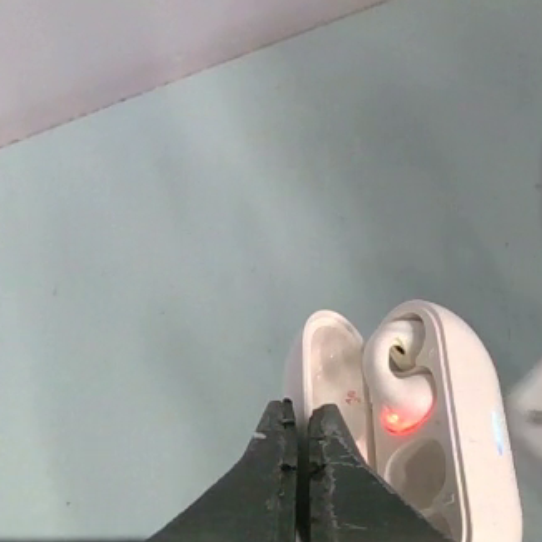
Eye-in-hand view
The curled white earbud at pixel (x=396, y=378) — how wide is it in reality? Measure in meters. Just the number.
0.014
